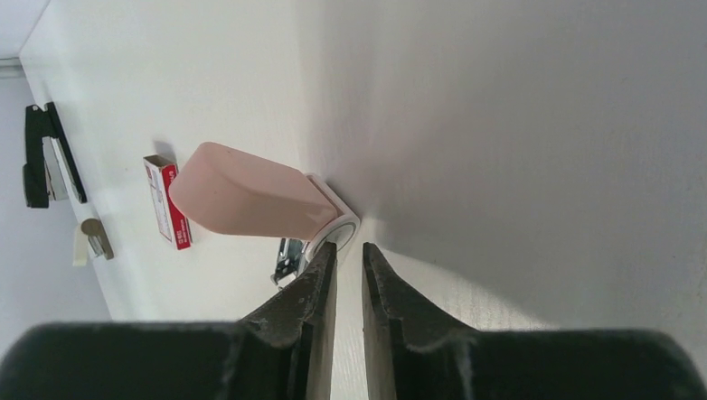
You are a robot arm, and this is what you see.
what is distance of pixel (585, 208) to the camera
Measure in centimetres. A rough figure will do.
10 centimetres.
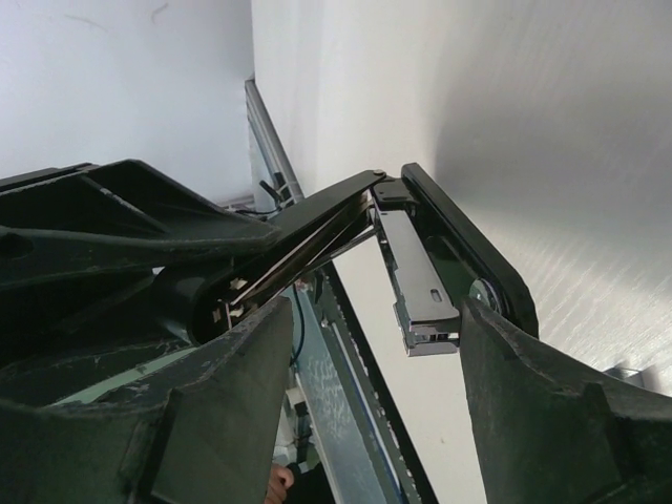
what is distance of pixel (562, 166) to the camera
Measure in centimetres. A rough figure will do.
17 centimetres.
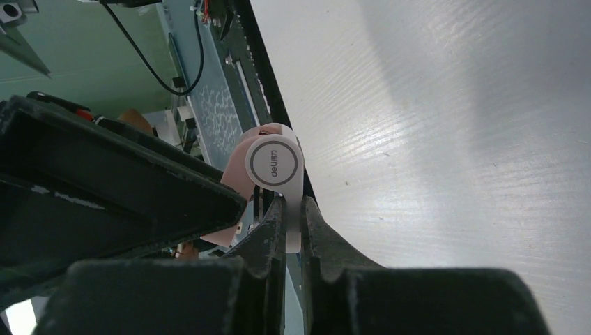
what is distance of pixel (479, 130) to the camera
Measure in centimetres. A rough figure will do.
15 centimetres.
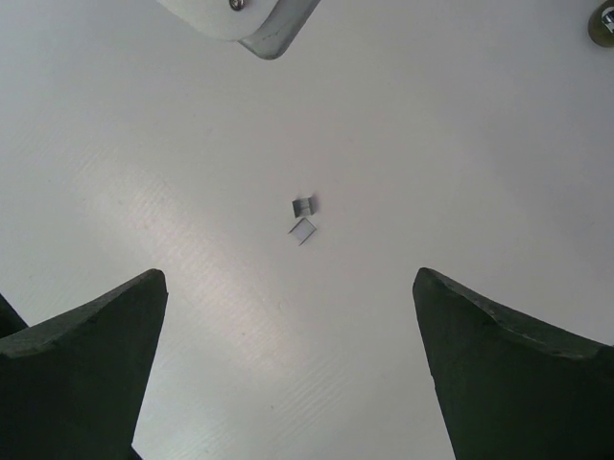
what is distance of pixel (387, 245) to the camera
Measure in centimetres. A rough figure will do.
30 centimetres.
